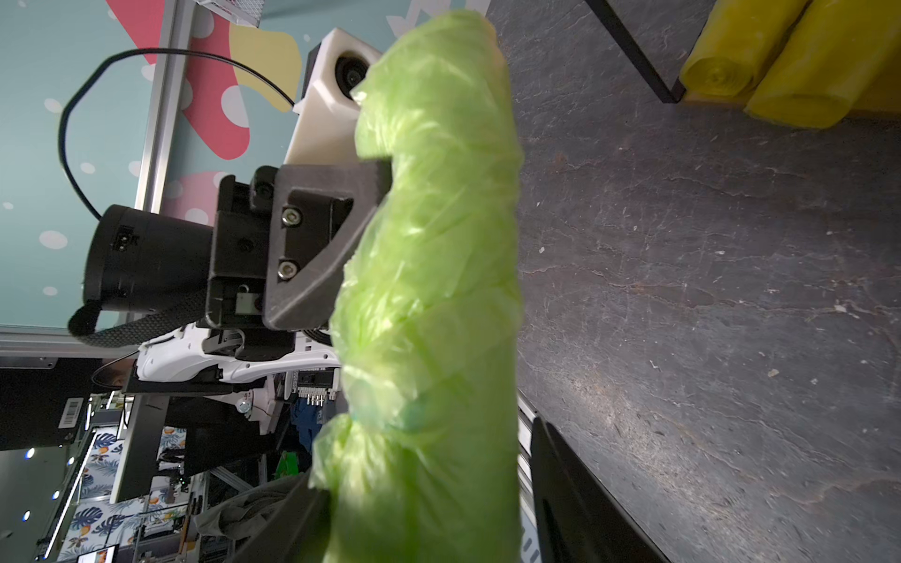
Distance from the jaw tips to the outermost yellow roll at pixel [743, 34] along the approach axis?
21.1 cm
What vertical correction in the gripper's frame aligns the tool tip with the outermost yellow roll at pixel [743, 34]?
up 13.0 cm
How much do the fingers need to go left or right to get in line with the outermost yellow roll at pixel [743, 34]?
right 21.2 cm
